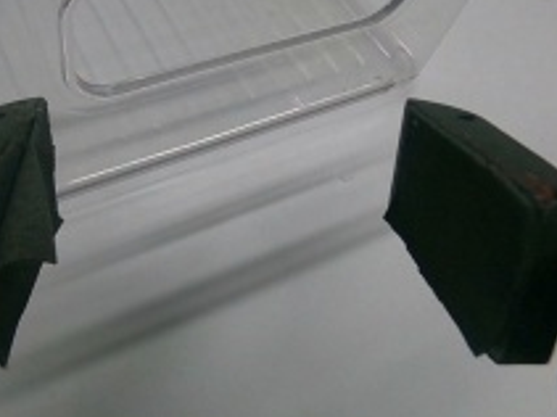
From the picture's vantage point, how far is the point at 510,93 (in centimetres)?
20.6

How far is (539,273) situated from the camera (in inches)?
3.33

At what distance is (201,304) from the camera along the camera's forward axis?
14.1cm

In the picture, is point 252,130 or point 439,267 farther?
point 252,130

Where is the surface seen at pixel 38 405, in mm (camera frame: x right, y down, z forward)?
(-52, 43, 121)

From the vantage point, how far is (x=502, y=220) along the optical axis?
8.6 centimetres

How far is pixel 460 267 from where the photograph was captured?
0.097 m

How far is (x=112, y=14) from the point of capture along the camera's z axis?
0.583 feet

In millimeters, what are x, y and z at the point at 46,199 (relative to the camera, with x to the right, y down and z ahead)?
(-40, -2, 94)

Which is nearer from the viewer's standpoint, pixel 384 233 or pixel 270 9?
pixel 384 233

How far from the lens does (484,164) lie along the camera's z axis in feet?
0.295

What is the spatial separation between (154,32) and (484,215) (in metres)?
0.126

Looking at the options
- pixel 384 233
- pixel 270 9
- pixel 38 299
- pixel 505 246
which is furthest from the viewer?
pixel 270 9

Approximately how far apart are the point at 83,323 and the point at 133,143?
0.052 m

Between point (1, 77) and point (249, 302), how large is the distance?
7.9 centimetres

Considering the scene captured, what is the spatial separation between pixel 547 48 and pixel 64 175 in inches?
7.08

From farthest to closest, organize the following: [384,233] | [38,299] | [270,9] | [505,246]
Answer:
[270,9]
[384,233]
[38,299]
[505,246]

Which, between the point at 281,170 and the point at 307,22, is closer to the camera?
the point at 281,170

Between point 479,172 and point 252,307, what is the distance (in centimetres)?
7.2

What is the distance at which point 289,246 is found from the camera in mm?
155

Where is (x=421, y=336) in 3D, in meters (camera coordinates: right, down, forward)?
(0.035, 0.032, 0.153)

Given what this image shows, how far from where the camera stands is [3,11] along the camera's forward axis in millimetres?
87

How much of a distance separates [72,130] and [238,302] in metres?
0.066
